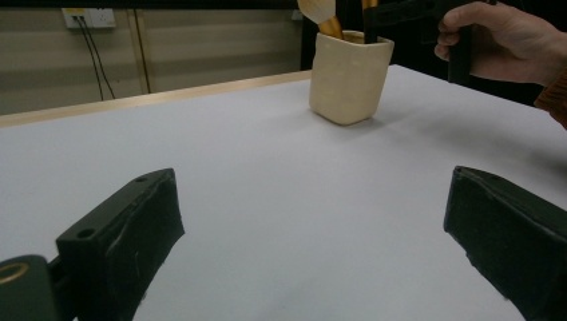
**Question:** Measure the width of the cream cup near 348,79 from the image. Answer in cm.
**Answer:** Best guess: 10.0 centimeters.

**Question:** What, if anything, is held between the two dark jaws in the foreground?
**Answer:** Nothing is held between the jaws.

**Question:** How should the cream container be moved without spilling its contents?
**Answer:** It should be gripped firmly around its sides and kept upright while it is moved.

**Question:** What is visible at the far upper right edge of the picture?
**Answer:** A person's hand

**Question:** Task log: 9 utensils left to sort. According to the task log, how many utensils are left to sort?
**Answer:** There are 9 utensils left to sort.

